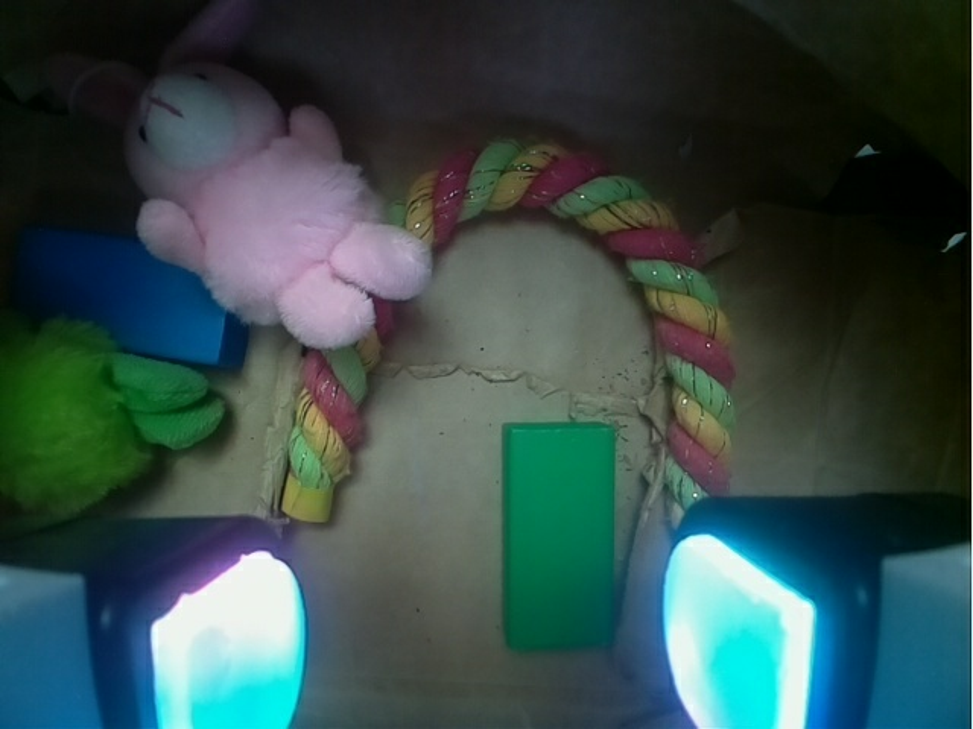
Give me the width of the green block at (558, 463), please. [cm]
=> Maybe 3.1 cm.
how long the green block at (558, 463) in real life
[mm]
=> It's 63 mm long.
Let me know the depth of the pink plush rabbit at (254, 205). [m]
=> The depth is 0.107 m.
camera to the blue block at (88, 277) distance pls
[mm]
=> Somewhere near 130 mm.
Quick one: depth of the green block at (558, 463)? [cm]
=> Looks like 14.1 cm.
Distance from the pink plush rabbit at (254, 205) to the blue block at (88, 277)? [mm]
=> The distance is about 62 mm.
